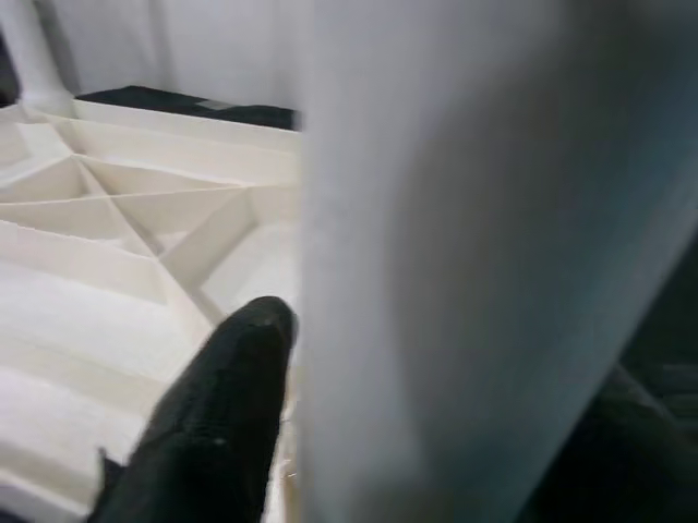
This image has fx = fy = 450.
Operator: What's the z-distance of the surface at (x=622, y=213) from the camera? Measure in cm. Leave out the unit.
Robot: 6.2
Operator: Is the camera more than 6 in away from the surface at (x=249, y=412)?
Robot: no
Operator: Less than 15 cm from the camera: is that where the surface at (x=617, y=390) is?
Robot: yes
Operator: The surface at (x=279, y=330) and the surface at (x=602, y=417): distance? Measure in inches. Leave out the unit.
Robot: 2.1
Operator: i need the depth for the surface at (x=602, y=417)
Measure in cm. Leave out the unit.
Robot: 6.4
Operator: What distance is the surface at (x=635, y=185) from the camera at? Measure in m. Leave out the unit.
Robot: 0.060
